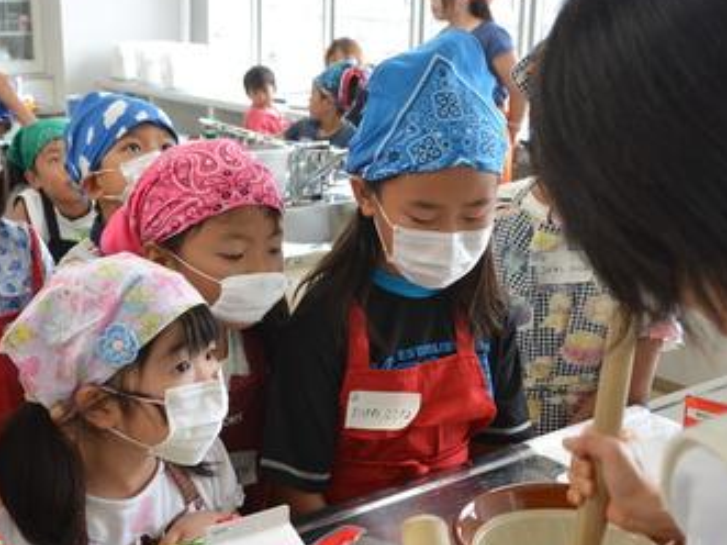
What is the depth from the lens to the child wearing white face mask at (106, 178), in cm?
211.9
